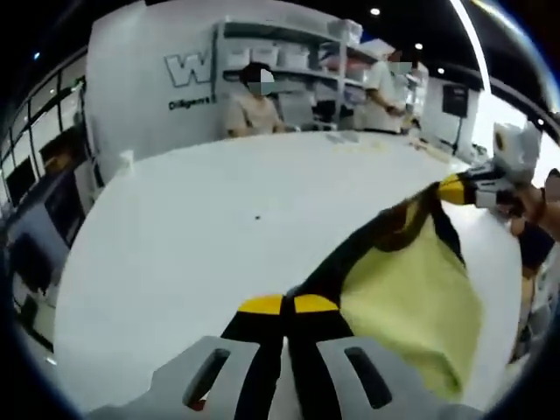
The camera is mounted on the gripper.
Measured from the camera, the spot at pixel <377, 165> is 610 mm away.
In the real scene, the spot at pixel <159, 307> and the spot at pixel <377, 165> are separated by 728 mm, point to point.
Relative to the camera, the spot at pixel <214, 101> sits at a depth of 1956 mm.
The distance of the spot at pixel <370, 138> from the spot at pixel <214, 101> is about 1945 mm.
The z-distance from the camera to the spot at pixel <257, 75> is 1008 mm.
